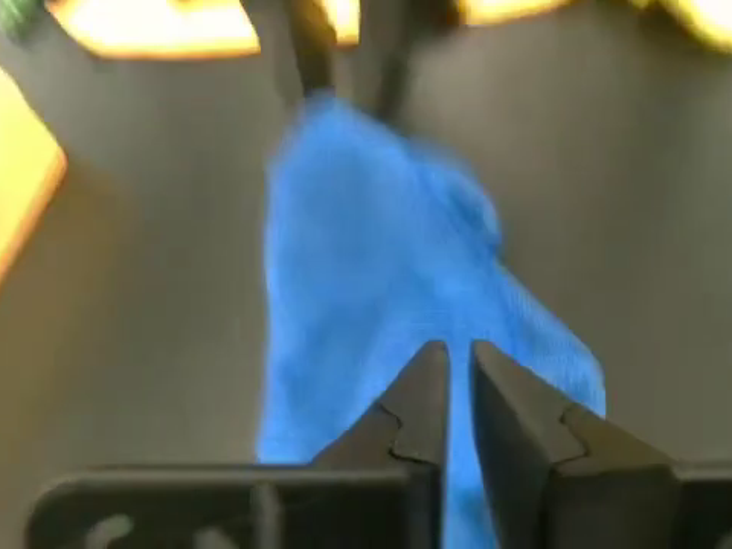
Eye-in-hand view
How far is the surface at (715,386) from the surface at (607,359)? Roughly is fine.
Around 2 inches.
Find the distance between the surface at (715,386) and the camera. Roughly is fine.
8 inches.
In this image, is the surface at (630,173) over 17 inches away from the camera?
no
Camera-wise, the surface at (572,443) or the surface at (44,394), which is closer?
Pretty sure it's the surface at (572,443).
